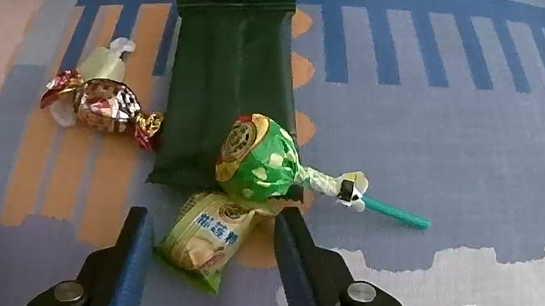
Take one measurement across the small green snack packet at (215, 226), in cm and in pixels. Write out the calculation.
True size ≈ 2.7 cm
Edge pixels: (182, 272), (234, 201)
Size in pixels = √((234 - 182)² + (272 - 201)²) = 88 px
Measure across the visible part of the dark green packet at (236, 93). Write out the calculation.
True size ≈ 4.7 cm
Edge pixels: (168, 93), (292, 93)
Size in pixels = 292 - 168 = 124 px
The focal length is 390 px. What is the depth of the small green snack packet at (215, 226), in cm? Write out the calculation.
Distance = focal length · true size / size in pixels = 390 · 2.7 / 88 = 12.0 cm
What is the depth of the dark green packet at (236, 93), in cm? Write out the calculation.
Distance = focal length · true size / size in pixels = 390 · 4.7 / 124 = 14.8 cm
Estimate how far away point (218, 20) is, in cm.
16.1
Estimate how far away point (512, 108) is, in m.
0.135
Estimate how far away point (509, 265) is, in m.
0.104
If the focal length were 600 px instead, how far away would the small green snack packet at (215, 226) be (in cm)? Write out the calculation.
Distance = focal length · true size / size in pixels = 600 · 2.7 / 88 = 18.4 cm
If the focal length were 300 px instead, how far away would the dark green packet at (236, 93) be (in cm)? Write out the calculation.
Distance = focal length · true size / size in pixels = 300 · 4.7 / 124 = 11.4 cm
